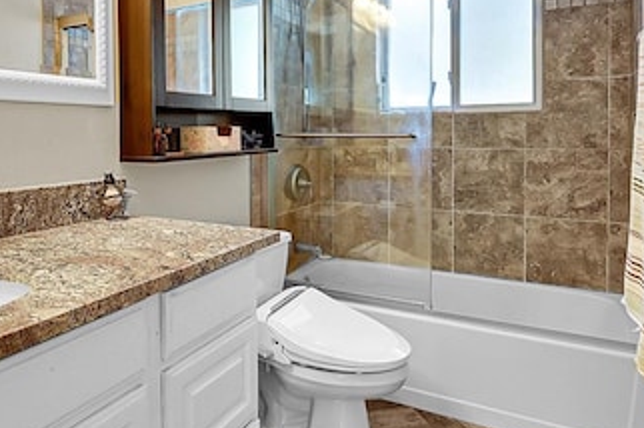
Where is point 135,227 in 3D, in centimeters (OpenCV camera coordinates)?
(-55, 3, 149)

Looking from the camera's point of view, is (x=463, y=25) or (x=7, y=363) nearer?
(x=7, y=363)

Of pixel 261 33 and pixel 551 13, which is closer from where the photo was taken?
pixel 261 33

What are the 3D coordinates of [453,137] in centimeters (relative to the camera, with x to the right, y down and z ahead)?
(69, -44, 297)

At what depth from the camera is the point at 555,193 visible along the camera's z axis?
9.28 ft

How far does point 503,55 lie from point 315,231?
1.36 meters

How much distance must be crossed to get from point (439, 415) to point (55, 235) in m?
1.70

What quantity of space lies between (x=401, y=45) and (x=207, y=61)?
1.18 meters

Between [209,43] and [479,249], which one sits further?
[479,249]

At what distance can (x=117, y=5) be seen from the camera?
157 cm

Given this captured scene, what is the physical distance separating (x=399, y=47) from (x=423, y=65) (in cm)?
15

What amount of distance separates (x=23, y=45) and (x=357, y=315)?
149 cm

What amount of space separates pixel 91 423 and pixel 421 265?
206 centimetres

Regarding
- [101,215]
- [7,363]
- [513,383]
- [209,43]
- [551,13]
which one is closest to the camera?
[7,363]

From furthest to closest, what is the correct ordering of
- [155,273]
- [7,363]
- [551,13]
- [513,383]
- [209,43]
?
[551,13] → [513,383] → [209,43] → [155,273] → [7,363]

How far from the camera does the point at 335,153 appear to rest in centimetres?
290

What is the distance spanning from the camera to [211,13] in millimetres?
1854

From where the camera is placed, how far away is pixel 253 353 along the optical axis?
1.44 meters

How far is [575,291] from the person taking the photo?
2.81 m

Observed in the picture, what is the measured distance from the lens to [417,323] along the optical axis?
2378 mm

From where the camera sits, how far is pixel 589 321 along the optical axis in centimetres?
279

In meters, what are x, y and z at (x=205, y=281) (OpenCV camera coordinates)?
(-0.27, 0.15, 1.19)

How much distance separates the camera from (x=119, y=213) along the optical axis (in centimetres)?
159
